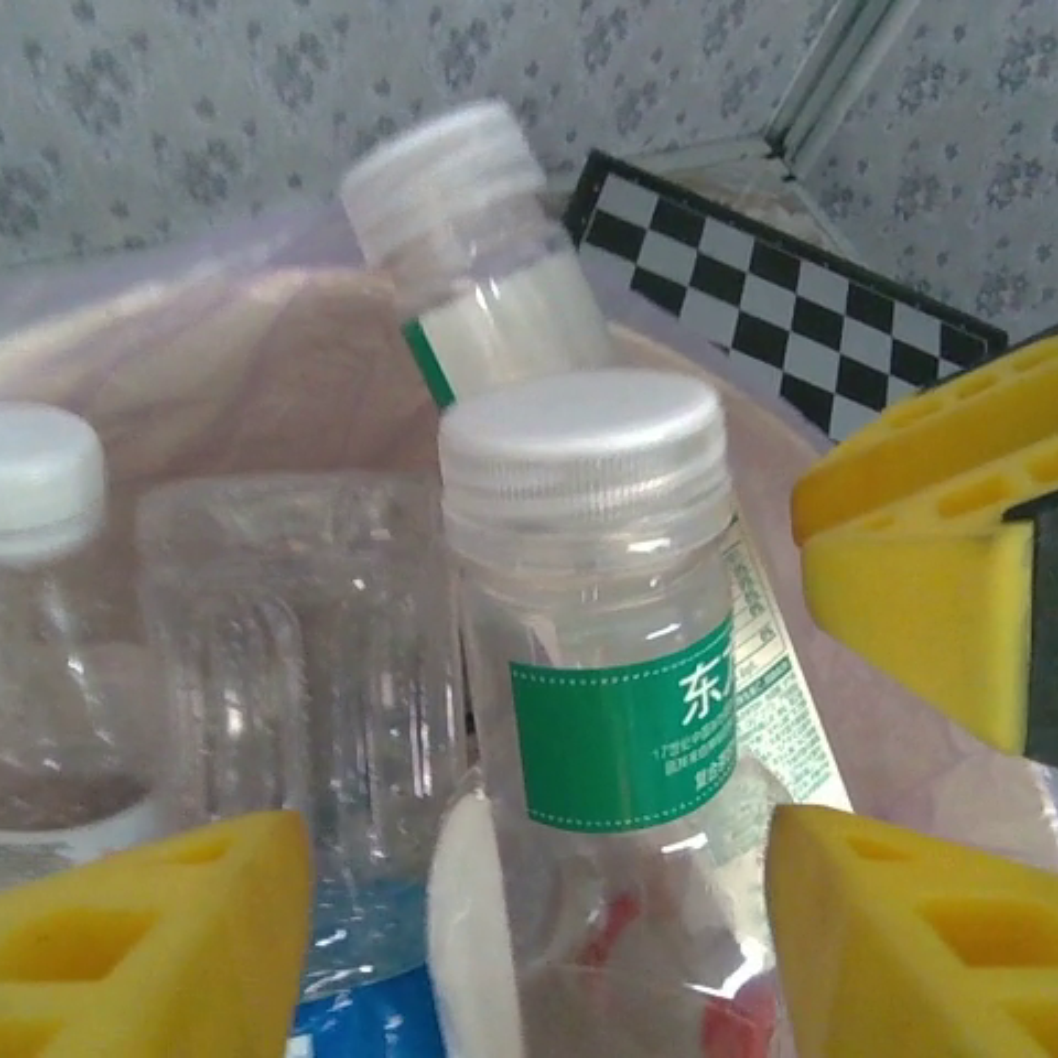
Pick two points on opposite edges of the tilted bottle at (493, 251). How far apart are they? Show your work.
Physical size ~ 3.5 cm
Opposite edges: (398, 290), (557, 225)
Size in the image = sqrt((557 - 398)**2 + (290 - 225)**2) = 172 px
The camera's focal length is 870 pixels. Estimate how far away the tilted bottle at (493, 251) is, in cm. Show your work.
Distance = focal length * physical size / size in the image = 870 * 3.5 / 172 = 17.7 cm
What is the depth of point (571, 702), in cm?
11.8
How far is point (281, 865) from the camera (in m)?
0.083
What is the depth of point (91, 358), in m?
0.177
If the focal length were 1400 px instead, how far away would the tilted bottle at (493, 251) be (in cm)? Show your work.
Distance = focal length * physical size / size in the image = 1400 * 3.5 / 172 = 28.5 cm
